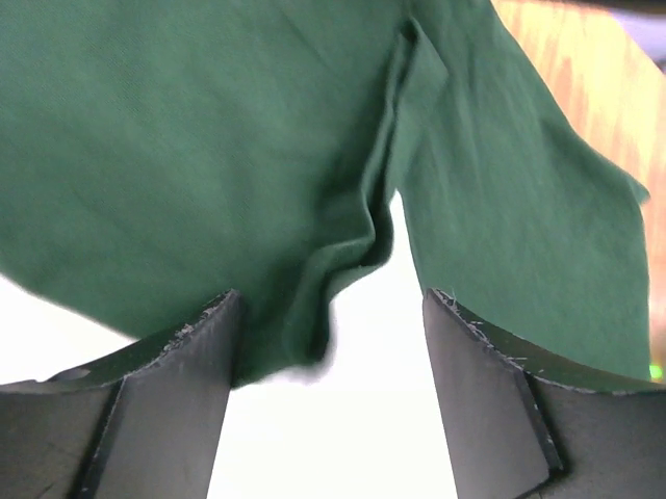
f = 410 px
Prompt: What's the range from the camera to the point at (464, 121)?
Response: About 22.3 cm

Prompt: What distance separates the point at (348, 415) from the camera?
Response: About 16.4 cm

Prompt: Guess how far the point at (493, 44) is from the lens.
Response: About 24.4 cm

Prompt: From the camera's point of view, how much farther is the point at (350, 130) than the point at (71, 105)?
Response: About 4.9 cm

Prompt: Depth of the point at (297, 97) from the viewer?
Response: About 17.7 cm

Prompt: Estimate the camera's range to the point at (112, 346).
Response: About 13.1 cm

